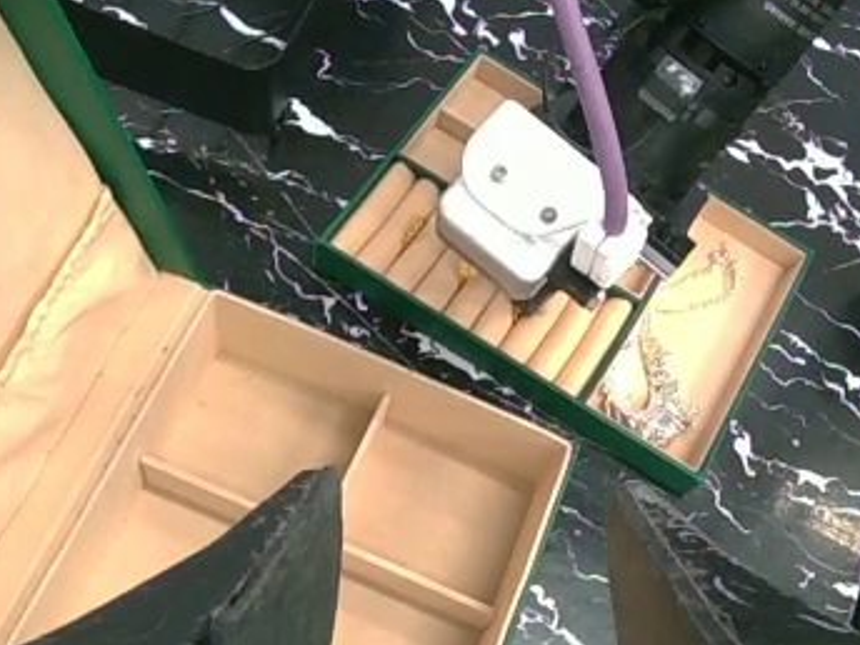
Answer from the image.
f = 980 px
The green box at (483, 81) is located 43 centimeters from the end effector's fingertips.
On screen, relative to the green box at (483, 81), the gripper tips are lower.
